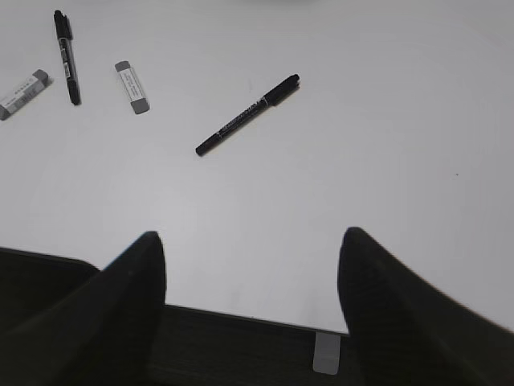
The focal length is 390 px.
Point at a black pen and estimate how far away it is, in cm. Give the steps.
Location: (284, 88)
Edges: (198, 154), (299, 78)
Size in the image = √((299 - 198)² + (154 - 78)²) = 126 px
True size ≈ 13.4 cm
Distance = focal length × true size / size in the image = 390 × 13.4 / 126 = 41.5 cm
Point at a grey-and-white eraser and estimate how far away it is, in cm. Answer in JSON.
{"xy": [127, 74], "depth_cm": 41.4}
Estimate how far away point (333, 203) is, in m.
0.357
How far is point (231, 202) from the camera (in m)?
0.358
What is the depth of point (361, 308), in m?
0.102
